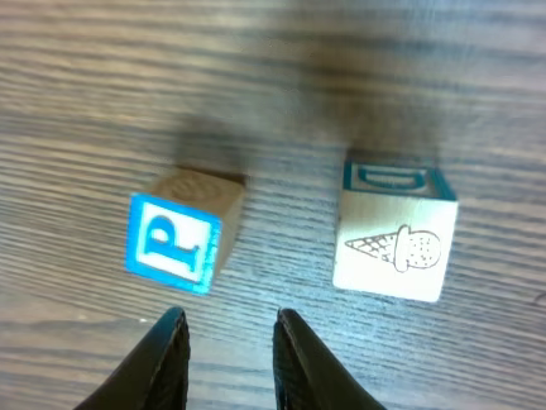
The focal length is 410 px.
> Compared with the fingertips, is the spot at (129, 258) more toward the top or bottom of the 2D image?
Top
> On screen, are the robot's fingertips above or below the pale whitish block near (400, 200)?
Below
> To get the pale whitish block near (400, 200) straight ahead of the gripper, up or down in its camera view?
Up
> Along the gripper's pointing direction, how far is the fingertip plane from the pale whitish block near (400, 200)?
Approx. 2 centimeters
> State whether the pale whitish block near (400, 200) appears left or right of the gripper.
Right
